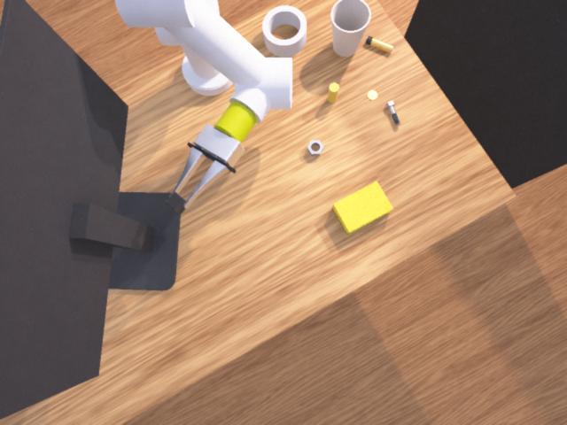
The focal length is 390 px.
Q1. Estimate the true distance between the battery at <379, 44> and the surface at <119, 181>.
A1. 66.4cm

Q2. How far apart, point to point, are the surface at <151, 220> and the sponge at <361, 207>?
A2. 47.0cm

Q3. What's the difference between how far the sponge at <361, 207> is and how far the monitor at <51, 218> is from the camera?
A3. 27.3cm

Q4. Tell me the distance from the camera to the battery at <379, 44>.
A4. 91.8cm

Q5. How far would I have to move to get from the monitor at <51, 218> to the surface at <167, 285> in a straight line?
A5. 33.6cm

